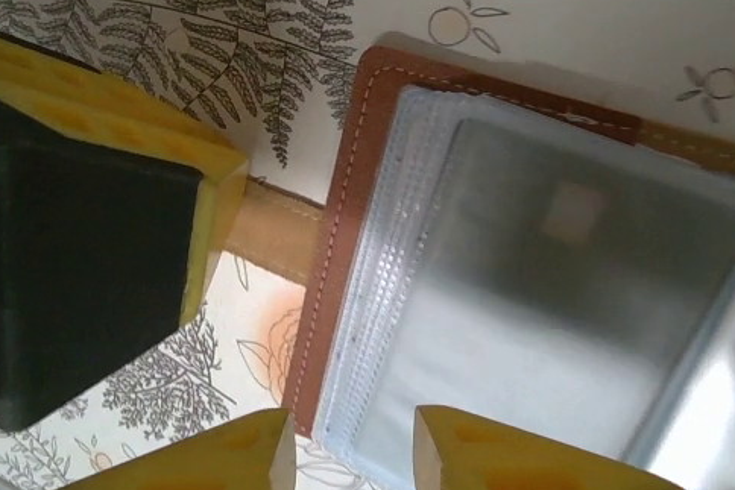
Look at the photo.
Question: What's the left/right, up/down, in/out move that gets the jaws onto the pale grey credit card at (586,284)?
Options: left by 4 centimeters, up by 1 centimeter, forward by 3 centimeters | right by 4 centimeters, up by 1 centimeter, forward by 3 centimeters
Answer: right by 4 centimeters, up by 1 centimeter, forward by 3 centimeters

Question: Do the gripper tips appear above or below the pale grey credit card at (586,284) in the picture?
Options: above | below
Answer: below

